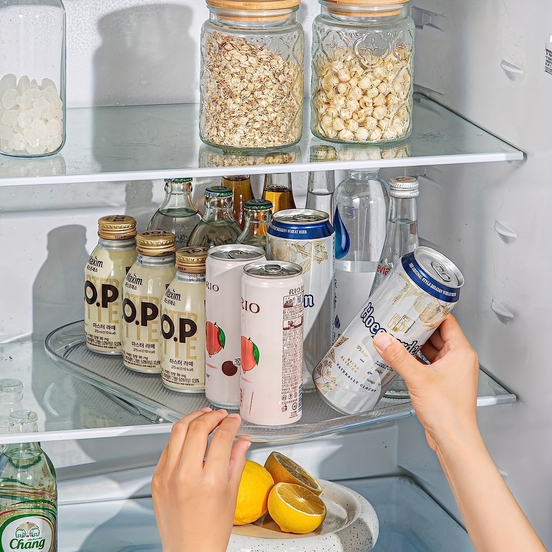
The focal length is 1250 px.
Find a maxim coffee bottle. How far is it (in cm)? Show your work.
Location: (184, 323)
Edge pixels: (181, 391), (190, 247)
Size in pixels = sqrt((190 - 181)^2 + (391 - 247)^2) = 144 px
Real size ≈ 13.7 cm
Depth = focal length * real size / size in pixels = 1250 * 13.7 / 144 = 118.9 cm
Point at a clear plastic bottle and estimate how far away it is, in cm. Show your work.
Location: (358, 240)
Edge pixels: (340, 334), (368, 169)
Size in pixels = sqrt((368 - 340)^2 + (334 - 169)^2) = 167 px
Real size ≈ 17.1 cm
Depth = focal length * real size / size in pixels = 1250 * 17.1 / 167 = 128.0 cm
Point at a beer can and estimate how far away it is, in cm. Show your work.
Location: (318, 275)
Edge pixels: (300, 210), (313, 386)
Size in pixels = sqrt((313 - 300)^2 + (386 - 210)^2) = 176 px
Real size ≈ 16.7 cm
Depth = focal length * real size / size in pixels = 1250 * 16.7 / 176 = 118.6 cm
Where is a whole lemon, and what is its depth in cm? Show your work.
Location: (253, 493)
Edge pixels: (244, 524), (259, 463)
Size in pixels = sqrt((259 - 244)^2 + (524 - 463)^2) = 63 px
Real size ≈ 6.5 cm
Depth = focal length * real size / size in pixels = 1250 * 6.5 / 63 = 129.0 cm
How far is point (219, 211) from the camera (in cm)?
125.7
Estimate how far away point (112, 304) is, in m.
1.265
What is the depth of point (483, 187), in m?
1.245
